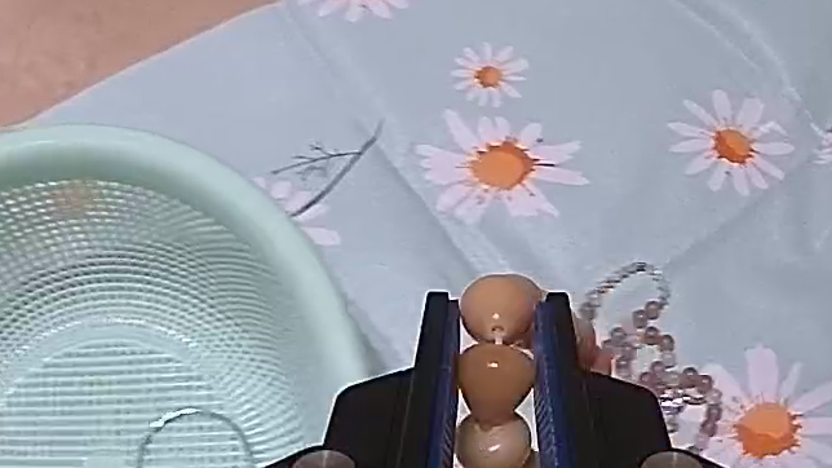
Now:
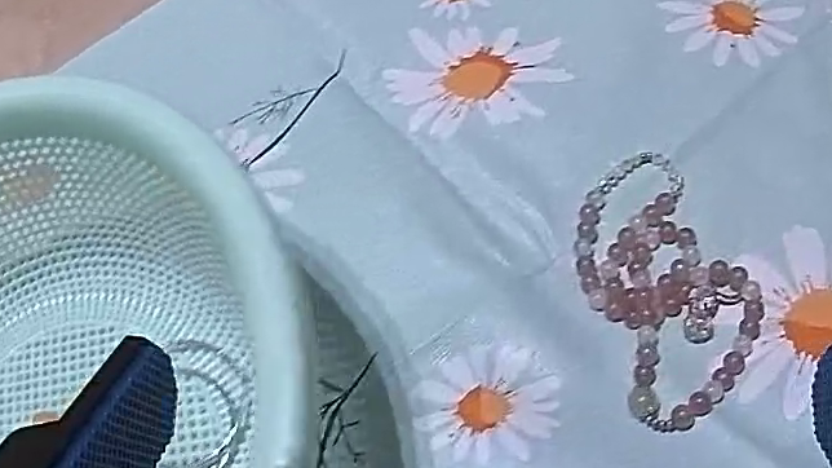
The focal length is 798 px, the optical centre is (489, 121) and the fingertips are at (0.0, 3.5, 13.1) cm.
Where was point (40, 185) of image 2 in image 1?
[93, 214]
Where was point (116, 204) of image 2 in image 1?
[160, 236]
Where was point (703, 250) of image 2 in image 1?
[679, 355]
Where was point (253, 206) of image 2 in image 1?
[316, 270]
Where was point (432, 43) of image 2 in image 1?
[463, 126]
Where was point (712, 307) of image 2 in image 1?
[680, 406]
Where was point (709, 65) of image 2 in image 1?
[706, 189]
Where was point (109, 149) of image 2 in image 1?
[164, 197]
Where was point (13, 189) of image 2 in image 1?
[66, 214]
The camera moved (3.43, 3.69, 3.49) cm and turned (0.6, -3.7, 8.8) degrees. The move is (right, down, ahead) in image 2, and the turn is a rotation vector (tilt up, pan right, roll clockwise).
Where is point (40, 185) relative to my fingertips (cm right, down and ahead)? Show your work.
In image 1: (93, 214)
Lens distortion: too large to triangulate
Depth ≈ 23.9 cm
Right of the camera ≈ -15.2 cm
Down from the camera ≈ 2.2 cm
Offset = (right, down, depth) − fingertips = (-15.2, 2.2, 23.9) − (0.0, 3.5, 13.1) = (-15.2, -1.3, 10.8) cm
If I closed now, would that point be between the fingertips? no
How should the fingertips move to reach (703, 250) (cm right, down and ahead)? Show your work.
In image 1: (679, 355)
Lens distortion: too large to triangulate
Depth ≈ 24.1 cm
Right of the camera ≈ 6.7 cm
Down from the camera ≈ 4.0 cm
Offset = (right, down, depth) − fingertips = (6.7, 4.0, 24.1) − (0.0, 3.5, 13.1) = (6.7, 0.5, 11.0) cm
If I closed now, would that point be between the fingertips? no
